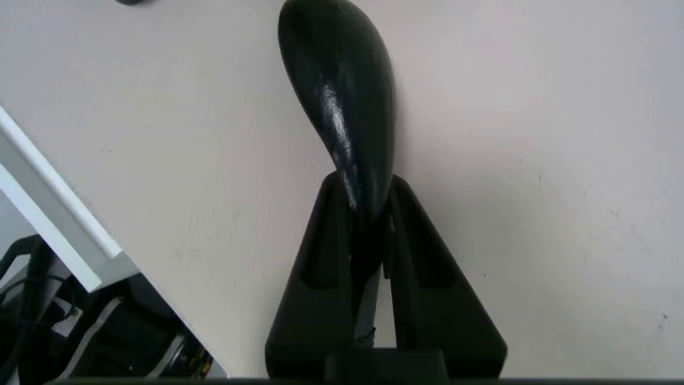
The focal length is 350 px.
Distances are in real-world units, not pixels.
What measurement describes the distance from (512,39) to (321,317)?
0.127 m

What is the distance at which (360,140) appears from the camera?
0.327 ft

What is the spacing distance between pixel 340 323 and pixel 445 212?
0.073m

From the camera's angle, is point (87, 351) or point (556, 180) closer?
point (556, 180)

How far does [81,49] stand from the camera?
12.3cm

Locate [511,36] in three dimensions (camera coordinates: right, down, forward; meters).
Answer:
(0.068, -0.061, 0.134)

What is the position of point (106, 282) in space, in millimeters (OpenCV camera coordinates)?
(-249, 97, 371)

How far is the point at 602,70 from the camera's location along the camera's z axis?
0.448 ft

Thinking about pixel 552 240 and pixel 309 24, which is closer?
pixel 309 24

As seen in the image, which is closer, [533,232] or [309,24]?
[309,24]

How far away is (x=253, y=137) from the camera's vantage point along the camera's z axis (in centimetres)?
12.6

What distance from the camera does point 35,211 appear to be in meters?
0.359

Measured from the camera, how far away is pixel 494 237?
131 mm

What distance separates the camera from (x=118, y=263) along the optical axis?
0.393 meters

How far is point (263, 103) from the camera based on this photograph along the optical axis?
0.415 feet

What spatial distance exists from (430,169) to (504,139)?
0.105ft

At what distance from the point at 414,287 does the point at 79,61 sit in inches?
5.37

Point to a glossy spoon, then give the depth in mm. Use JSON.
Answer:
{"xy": [337, 96], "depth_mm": 98}
